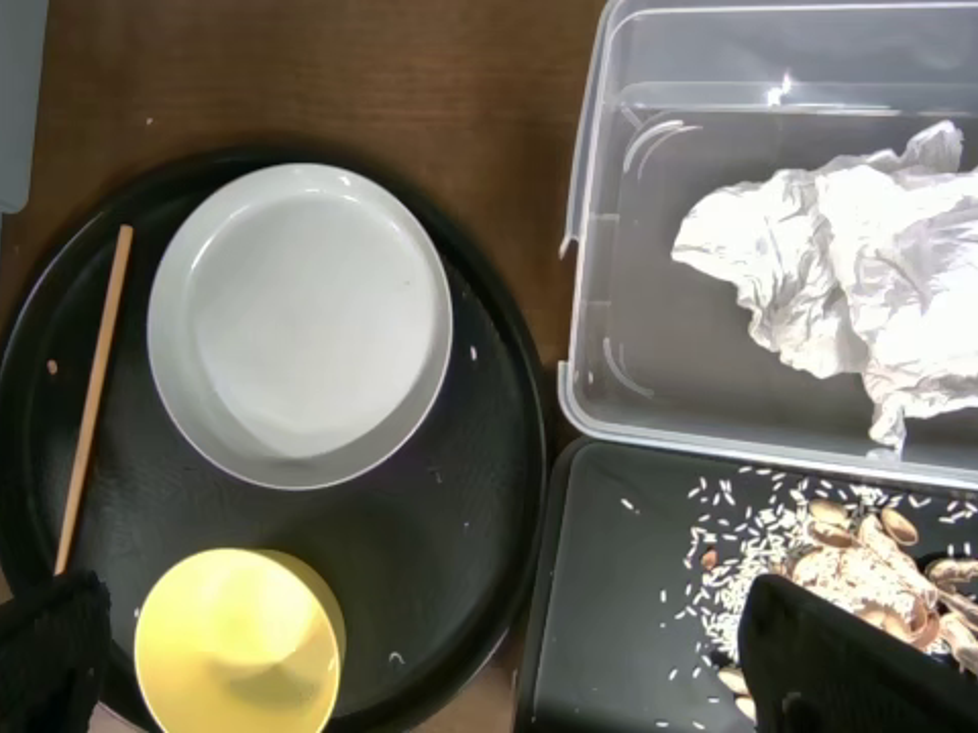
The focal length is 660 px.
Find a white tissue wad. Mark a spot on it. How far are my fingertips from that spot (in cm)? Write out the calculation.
Where the fingertips would meet: at (418, 607), depth: about 9.5 cm
White tissue wad: at (895, 257), depth: about 29.8 cm
Ahead = object depth - fingertip depth = 29.8 - 9.5 = 20.3 cm
Right of the fingertips: about 21.7 cm
Down from the fingertips: about -8.4 cm
Straight-line distance = sqrt(ahead^2 + right^2 + down^2) = sqrt(20.3^2 + 21.7^2 + (-8.4)^2) = 30.9 cm
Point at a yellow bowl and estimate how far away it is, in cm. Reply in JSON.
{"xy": [243, 619], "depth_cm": 39.4}
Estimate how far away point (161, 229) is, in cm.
42.3
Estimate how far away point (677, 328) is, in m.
0.35
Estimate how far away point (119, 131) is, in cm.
43.5
